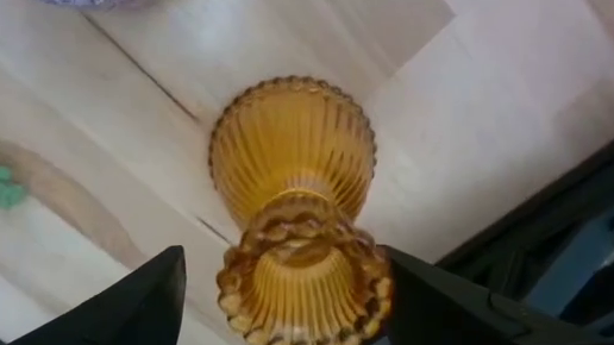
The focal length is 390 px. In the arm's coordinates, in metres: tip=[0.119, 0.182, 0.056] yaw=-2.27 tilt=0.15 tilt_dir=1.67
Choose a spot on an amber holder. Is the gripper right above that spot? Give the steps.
Amber holder: pixel (304, 275)
Going straight down, the gripper lands at: (288, 267)
Offset right in the picture ≈ 0.004 m
Offset up in the picture ≈ 0.008 m (as if seen from straight overhead; perspective puts the point's pixel below the landing spot)
Picture right, in the arm's axes = (cos(yaw), sin(yaw)) = (cos(-2.27), sin(-2.27)) = (-0.644, -0.765)
Picture up, in the arm's axes = (-sin(yaw), cos(yaw)) = (0.765, -0.644)
Move = offset right × picture right + offset up × picture up = 0.004 × (-0.644, -0.765) + 0.008 × (0.765, -0.644) = (0.004, -0.008) m
New position = tip + move = (0.119, 0.182) + (0.004, -0.008) = (0.123, 0.174) m
Distance to move = √(0.004² + (-0.008)²) = 0.009 m
Lined up (within 0.02 m)? 0.009 < 0.02, so yes
